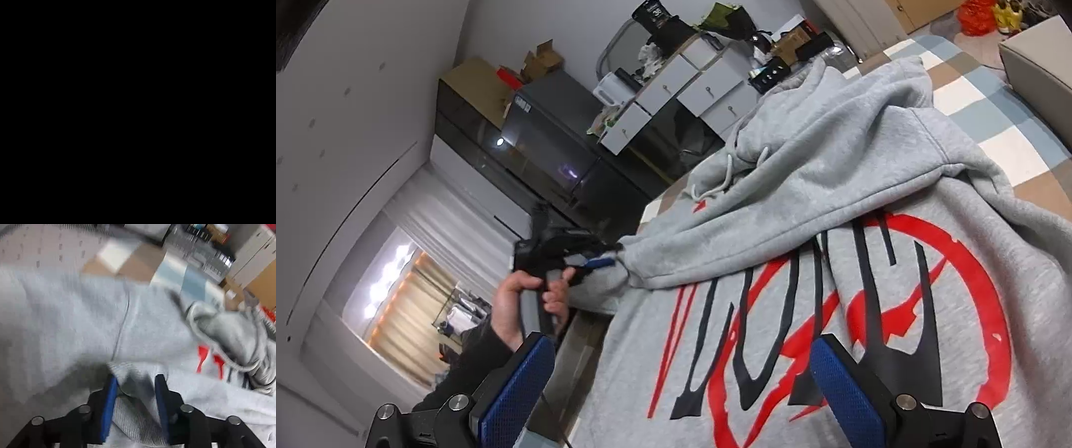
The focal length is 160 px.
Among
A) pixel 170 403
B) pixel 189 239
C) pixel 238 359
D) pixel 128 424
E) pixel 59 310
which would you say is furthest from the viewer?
pixel 189 239

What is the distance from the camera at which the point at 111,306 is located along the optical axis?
0.660 ft

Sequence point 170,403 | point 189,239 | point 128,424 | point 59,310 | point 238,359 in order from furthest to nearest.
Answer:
point 189,239 → point 238,359 → point 59,310 → point 128,424 → point 170,403

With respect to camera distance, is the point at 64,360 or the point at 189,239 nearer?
the point at 64,360

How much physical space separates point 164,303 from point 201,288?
0.428 ft

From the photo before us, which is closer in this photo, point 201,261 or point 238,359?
point 238,359

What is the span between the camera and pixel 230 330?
216 mm

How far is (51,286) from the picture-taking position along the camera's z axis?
161 mm

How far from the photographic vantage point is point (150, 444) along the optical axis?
0.115 meters

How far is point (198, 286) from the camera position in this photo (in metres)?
0.313

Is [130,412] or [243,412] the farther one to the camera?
[243,412]

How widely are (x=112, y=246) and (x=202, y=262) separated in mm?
805

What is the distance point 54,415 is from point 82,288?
151 millimetres

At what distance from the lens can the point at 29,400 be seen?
0.114m

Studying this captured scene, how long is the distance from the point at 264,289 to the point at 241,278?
772 mm

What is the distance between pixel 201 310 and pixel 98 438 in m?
0.230

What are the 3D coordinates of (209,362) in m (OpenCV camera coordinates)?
(0.103, 0.038, 0.210)

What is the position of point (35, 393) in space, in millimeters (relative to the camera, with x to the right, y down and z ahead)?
(-96, 54, 119)

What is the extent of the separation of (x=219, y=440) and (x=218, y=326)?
190mm

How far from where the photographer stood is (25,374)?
120 millimetres

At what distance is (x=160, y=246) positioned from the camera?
3.524 ft

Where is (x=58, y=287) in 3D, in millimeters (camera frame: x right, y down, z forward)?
(-94, -59, 166)

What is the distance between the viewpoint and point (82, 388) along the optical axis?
0.145 m
